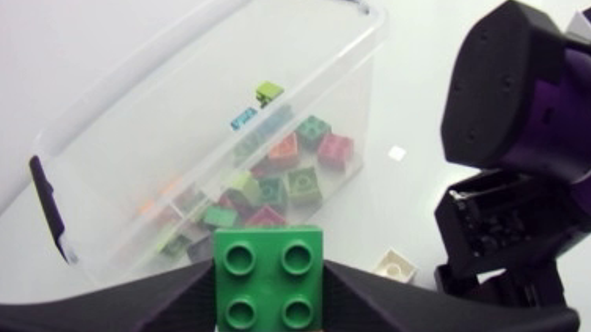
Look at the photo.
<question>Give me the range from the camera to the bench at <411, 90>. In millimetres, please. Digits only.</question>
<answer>440</answer>
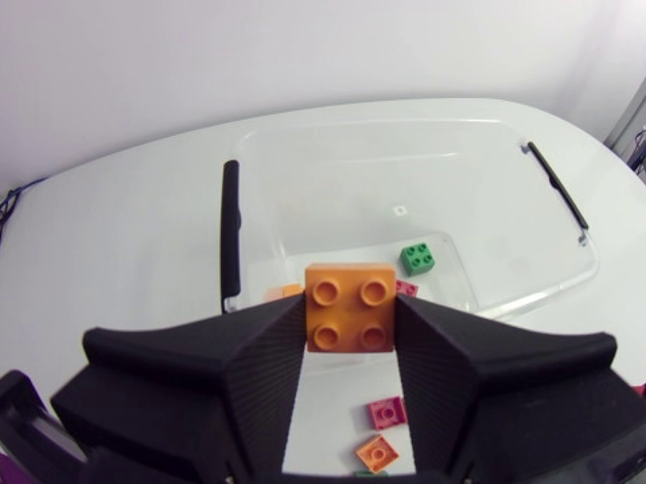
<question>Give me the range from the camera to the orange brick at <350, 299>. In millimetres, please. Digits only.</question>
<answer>103</answer>
